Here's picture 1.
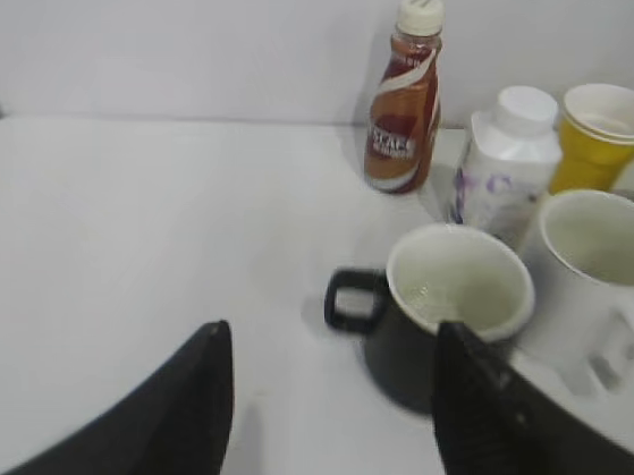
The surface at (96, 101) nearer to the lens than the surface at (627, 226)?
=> no
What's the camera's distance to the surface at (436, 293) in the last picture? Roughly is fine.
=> ~369 mm
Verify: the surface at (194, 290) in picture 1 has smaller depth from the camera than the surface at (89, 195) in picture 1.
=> yes
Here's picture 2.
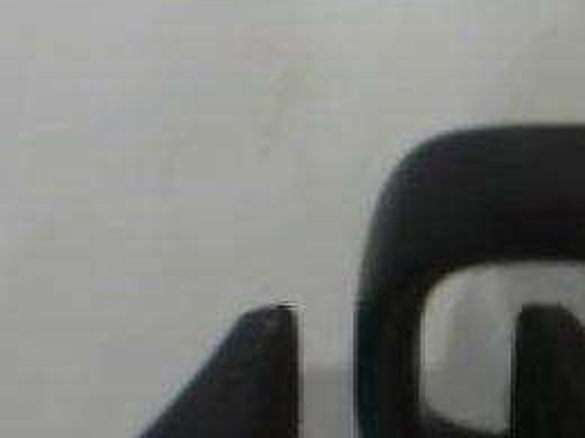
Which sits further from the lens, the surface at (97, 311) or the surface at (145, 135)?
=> the surface at (145, 135)
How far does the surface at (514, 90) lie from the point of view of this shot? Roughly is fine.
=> ~213 mm
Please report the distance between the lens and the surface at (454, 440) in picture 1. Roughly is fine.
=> ~105 mm
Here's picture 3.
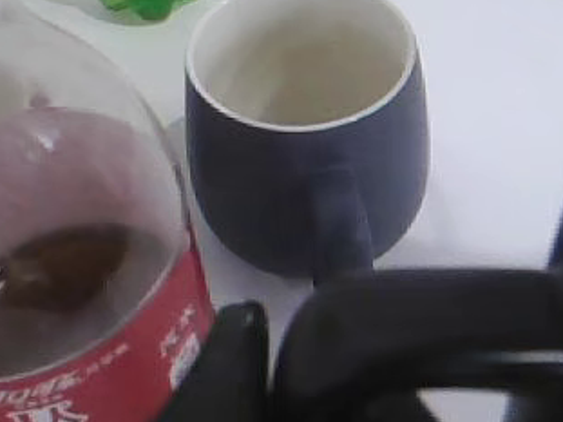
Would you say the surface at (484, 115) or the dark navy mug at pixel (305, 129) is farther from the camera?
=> the surface at (484, 115)
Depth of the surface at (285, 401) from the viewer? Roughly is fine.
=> ~90 mm
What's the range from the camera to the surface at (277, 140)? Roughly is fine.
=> ~259 mm
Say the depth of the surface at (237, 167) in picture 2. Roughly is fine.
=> ~204 mm
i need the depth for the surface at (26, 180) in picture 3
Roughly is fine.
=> ~140 mm
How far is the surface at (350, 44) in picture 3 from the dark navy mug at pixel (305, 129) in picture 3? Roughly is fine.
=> ~62 mm
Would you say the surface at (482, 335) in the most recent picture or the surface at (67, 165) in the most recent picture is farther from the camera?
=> the surface at (67, 165) in the most recent picture
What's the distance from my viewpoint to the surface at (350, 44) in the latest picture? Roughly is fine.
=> ~303 mm
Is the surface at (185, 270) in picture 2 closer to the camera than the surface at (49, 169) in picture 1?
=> yes
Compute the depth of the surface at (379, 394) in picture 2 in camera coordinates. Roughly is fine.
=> ~104 mm
